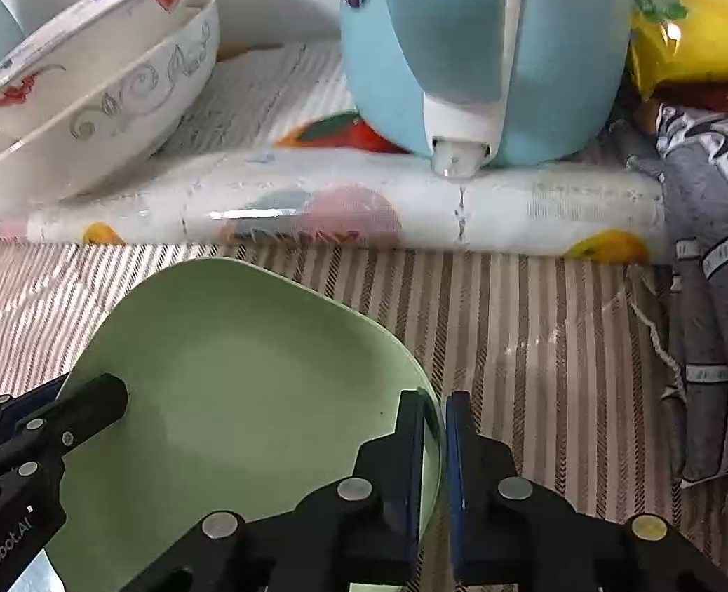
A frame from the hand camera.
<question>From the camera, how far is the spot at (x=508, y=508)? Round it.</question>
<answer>7 cm.</answer>
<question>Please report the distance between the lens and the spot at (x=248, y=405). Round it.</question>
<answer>16 cm.</answer>
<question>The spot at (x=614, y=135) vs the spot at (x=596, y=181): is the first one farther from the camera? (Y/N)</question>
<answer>Y.</answer>
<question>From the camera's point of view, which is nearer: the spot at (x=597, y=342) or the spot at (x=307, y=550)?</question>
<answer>The spot at (x=307, y=550).</answer>
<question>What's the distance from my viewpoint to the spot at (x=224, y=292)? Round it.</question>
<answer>16 cm.</answer>
